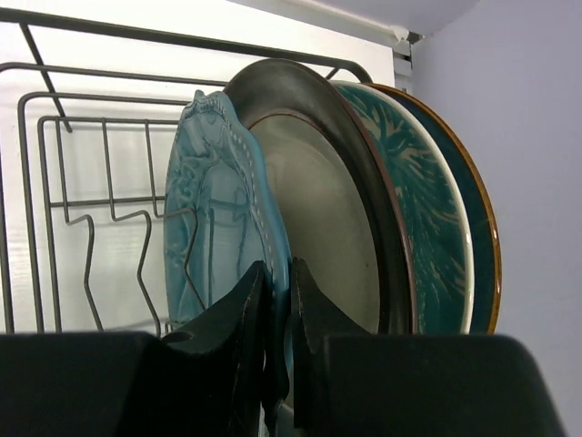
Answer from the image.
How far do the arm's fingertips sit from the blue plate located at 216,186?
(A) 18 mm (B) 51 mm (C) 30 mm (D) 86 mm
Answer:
D
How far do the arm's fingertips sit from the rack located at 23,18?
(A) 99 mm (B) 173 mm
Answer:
B
